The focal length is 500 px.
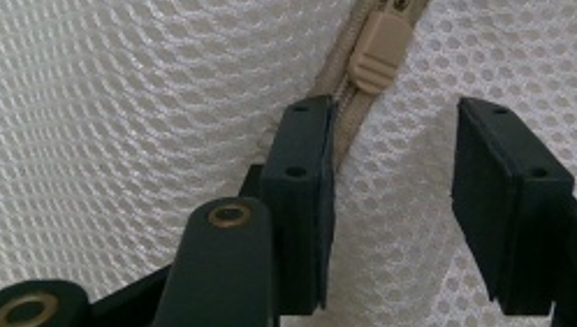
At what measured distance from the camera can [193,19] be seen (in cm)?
12.7

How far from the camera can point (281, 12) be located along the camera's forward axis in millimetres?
123

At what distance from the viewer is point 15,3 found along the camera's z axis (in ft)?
0.487

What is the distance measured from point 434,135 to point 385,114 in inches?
0.54

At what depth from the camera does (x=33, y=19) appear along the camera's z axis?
14.6 cm

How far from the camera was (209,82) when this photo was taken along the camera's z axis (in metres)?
0.119

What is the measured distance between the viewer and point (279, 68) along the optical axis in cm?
11.9

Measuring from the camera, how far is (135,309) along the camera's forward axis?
0.239 feet

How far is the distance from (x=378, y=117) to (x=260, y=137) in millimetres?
31

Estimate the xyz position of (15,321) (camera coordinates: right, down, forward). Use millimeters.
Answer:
(-30, 17, 62)

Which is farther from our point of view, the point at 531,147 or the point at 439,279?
the point at 439,279

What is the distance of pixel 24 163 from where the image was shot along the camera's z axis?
0.507ft

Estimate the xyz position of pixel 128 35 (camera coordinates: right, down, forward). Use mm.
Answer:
(-40, -32, 133)

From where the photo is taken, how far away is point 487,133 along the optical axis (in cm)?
8.8

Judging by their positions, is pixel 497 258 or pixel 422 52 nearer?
pixel 497 258

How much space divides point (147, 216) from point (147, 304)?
0.208 feet

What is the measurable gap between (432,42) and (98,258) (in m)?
0.101

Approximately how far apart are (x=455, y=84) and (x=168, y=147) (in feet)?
0.238

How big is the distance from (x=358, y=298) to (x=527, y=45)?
77mm

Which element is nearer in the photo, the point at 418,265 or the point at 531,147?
the point at 531,147

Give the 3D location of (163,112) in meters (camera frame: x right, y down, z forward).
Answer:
(-0.029, -0.012, 0.124)
